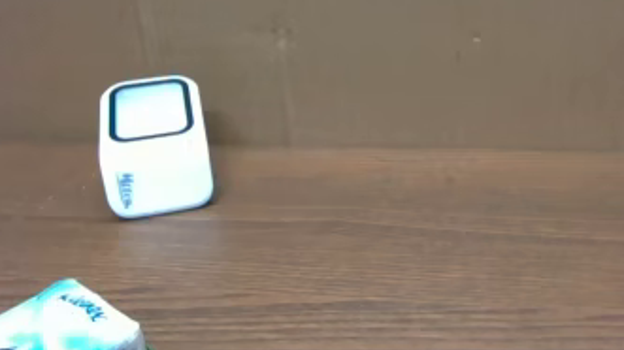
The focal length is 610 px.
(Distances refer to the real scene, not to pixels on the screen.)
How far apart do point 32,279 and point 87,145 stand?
10.40 inches

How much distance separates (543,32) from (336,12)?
0.198 m

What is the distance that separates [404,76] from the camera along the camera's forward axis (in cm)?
60.5

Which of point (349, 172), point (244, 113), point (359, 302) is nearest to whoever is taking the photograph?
point (359, 302)

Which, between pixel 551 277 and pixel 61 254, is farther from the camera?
pixel 61 254

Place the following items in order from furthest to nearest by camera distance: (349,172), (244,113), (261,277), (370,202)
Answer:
(244,113) → (349,172) → (370,202) → (261,277)

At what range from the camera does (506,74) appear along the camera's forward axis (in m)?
0.580

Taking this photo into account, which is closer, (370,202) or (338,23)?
(370,202)

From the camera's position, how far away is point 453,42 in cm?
57.8

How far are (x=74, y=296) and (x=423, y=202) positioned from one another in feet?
1.104

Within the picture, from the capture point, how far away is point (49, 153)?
0.699 meters

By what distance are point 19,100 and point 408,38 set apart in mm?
455

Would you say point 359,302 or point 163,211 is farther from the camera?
point 163,211

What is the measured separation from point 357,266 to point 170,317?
135 millimetres

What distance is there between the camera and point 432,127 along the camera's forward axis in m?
0.621

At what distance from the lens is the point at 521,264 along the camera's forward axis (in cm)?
43.5

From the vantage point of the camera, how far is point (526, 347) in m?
0.360

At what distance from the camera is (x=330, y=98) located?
24.96 inches

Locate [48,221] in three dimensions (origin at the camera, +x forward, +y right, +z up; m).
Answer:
(0.555, -0.231, -0.040)

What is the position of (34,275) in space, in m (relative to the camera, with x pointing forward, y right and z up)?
(0.478, -0.208, -0.076)

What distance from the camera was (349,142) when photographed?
65.1cm

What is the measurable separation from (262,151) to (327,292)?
10.38 inches

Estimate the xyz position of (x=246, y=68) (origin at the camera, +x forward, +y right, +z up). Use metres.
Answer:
(0.642, -0.067, 0.111)
